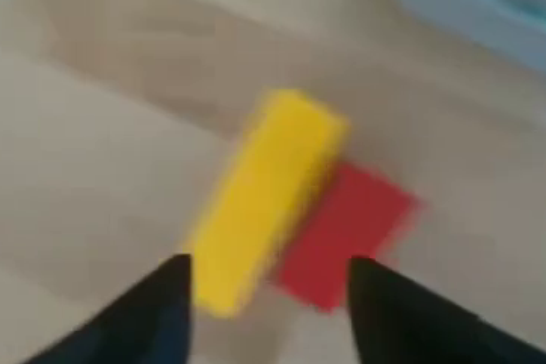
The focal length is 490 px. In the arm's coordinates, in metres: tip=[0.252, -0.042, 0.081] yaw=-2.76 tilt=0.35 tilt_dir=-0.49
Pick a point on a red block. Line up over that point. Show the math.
Red block: at (347, 236)
Spot straight below the gripper: (298, 229)
Gap right in the image: about 0.015 m
Gap up in the image: about -0.002 m
Image right, in the arm's axes = (cos(yaw), sin(yaw)) = (cos(-2.76), sin(-2.76)) = (-0.928, -0.372)
Image up, in the arm's axes = (-sin(yaw), cos(yaw)) = (0.372, -0.928)
Move = gap right * image right + gap up * image up = 0.015 * (-0.928, -0.372) + (-0.002) * (0.372, -0.928) = (-0.015, -0.004) m
Goal = tip + move = (0.252, -0.042) + (-0.015, -0.004) = (0.237, -0.046) m
Distance to move = sqrt((-0.015)^2 + (-0.004)^2) = 0.016 m
Lined up before moving (within 0.02 m)? 0.016 < 0.02, so yes
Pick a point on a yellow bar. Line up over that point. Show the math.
Yellow bar: at (264, 203)
Spot straight below the gripper: (298, 229)
Gap right in the image: about -0.009 m
Gap up in the image: about 0.010 m
Image right, in the arm's axes = (cos(yaw), sin(yaw)) = (cos(-2.76), sin(-2.76)) = (-0.928, -0.372)
Image up, in the arm's axes = (-sin(yaw), cos(yaw)) = (0.372, -0.928)
Move = gap right * image right + gap up * image up = -0.009 * (-0.928, -0.372) + 0.010 * (0.372, -0.928) = (0.012, -0.006) m
Goal = tip + move = (0.252, -0.042) + (0.012, -0.006) = (0.264, -0.048) m
Distance to move = sqrt(0.012^2 + (-0.006)^2) = 0.013 m
Lined up before moving (within 0.02 m)? 0.013 < 0.02, so yes
